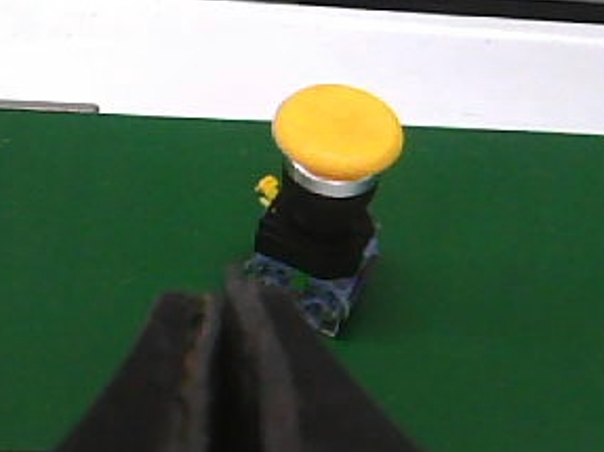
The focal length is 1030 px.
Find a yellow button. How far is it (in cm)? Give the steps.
Position in the image: (337, 131)
Edges: (274, 132), (400, 132)
Size in pixels = 400 - 274 = 126 px
True size ≈ 3.6 cm
Depth = focal length * true size / size in pixels = 1030 * 3.6 / 126 = 29.4 cm
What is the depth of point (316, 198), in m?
0.296
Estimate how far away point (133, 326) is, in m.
0.330
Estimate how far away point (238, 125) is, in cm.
40.9
